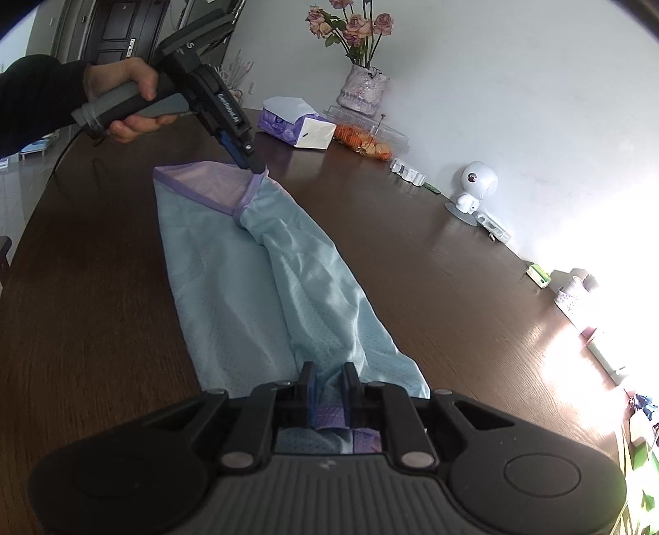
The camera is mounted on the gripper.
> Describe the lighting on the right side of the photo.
Very bright and overexposed
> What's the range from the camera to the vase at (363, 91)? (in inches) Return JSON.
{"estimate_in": 29.6}
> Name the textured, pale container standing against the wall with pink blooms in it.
It is a vase holding pink flowers.
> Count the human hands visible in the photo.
There is one human hand visible.
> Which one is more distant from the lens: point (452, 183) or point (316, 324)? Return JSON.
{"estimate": "point (452, 183)"}
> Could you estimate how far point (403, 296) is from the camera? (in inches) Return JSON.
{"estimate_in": 11.1}
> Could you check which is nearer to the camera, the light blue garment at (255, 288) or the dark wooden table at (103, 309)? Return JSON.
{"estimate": "dark wooden table"}
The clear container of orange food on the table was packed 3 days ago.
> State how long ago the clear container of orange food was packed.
3 days ago
